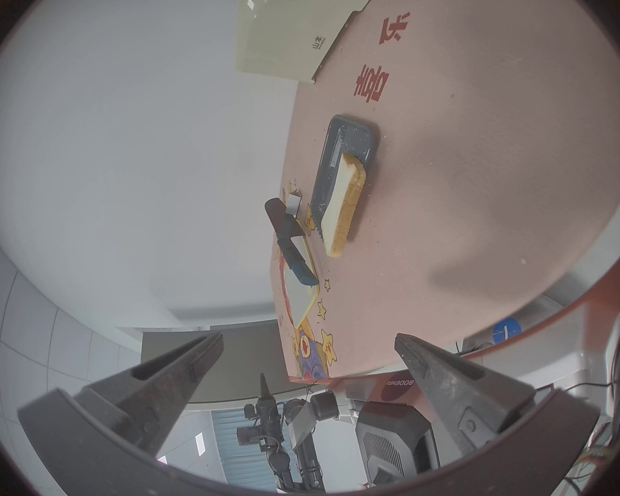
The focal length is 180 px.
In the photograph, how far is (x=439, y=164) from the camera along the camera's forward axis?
101mm

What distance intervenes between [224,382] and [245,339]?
0.301 metres

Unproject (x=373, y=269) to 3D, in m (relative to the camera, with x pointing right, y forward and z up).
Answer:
(0.064, 0.179, -0.022)

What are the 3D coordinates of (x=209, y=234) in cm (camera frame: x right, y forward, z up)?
(-43.1, 72.1, 5.6)

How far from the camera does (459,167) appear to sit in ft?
0.288

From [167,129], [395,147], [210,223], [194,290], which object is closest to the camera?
[395,147]

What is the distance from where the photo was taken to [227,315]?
1.402 meters

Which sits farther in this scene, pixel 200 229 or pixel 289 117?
pixel 200 229

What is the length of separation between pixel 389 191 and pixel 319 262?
0.615 ft

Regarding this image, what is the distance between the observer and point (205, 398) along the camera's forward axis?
0.756 metres

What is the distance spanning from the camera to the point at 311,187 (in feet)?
1.101

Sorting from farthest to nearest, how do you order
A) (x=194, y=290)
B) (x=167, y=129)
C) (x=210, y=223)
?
1. (x=194, y=290)
2. (x=210, y=223)
3. (x=167, y=129)

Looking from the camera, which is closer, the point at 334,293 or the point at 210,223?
the point at 334,293

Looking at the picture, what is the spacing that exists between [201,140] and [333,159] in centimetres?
45.2

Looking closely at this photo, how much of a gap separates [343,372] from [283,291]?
17.29 inches

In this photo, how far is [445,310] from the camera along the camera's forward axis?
10.3 centimetres

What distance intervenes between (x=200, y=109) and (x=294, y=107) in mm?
263

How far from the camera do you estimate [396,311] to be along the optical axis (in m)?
0.148

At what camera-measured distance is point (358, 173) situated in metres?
0.142

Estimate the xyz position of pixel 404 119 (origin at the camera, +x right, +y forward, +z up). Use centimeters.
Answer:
(7.8, 12.1, 10.6)

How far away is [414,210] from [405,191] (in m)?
0.018

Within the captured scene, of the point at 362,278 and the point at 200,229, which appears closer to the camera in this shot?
the point at 362,278

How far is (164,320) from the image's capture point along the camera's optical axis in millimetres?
1245
